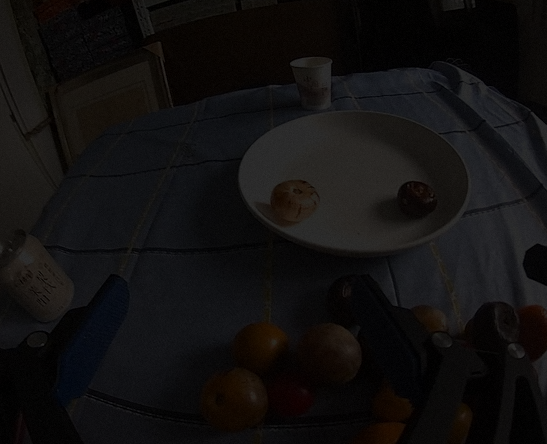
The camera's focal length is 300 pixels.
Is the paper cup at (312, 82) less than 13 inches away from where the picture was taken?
No.
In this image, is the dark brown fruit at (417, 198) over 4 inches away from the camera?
Yes.
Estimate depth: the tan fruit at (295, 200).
About 10.5 inches from the camera.
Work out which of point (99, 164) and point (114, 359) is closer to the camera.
Point (114, 359).
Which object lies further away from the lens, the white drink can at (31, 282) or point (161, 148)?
Point (161, 148).
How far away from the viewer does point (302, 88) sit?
It's roughly 18.4 inches from the lens.
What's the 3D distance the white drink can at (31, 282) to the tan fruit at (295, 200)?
Roughly 10.2 inches in a straight line.
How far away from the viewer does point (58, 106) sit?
Roughly 43.8 inches from the viewpoint.
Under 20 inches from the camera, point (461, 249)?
Yes.
